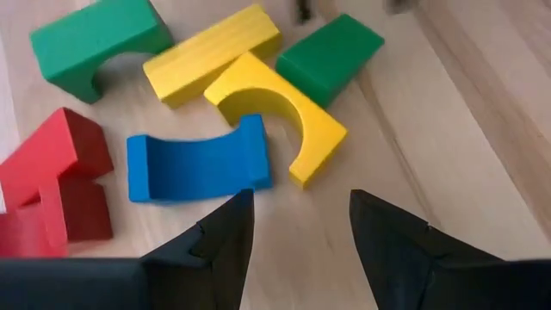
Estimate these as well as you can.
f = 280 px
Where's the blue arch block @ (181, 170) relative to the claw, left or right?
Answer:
left
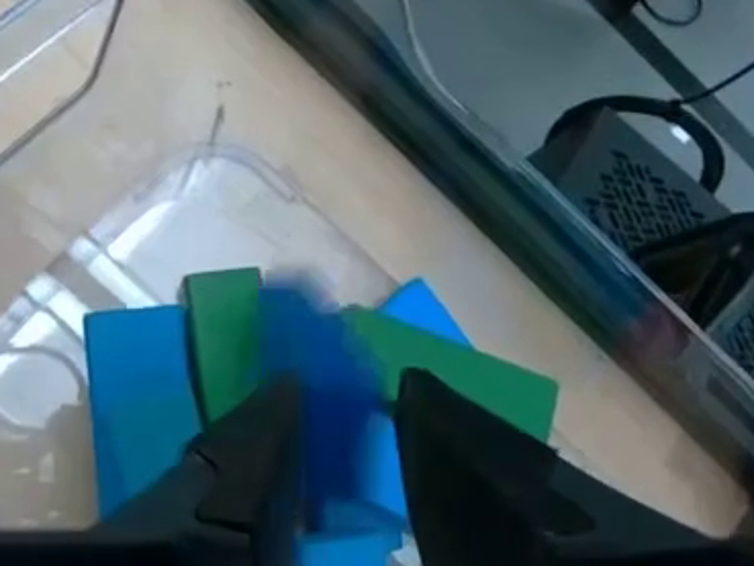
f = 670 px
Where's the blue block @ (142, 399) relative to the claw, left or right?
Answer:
left
